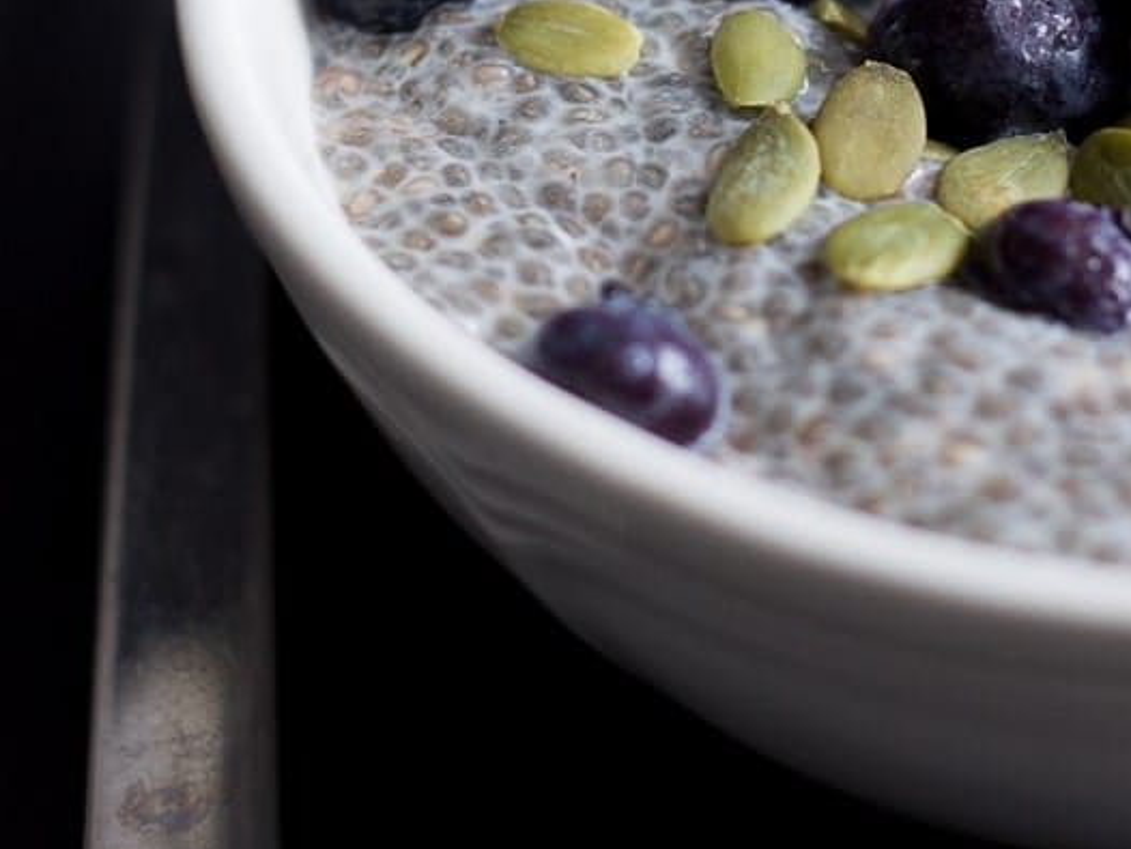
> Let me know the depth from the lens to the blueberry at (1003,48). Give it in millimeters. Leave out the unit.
265
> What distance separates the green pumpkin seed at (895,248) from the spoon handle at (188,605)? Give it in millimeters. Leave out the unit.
56
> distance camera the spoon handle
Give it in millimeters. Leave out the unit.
269
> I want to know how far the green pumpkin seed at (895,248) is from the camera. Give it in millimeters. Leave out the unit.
251
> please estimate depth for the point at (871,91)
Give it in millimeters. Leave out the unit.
265
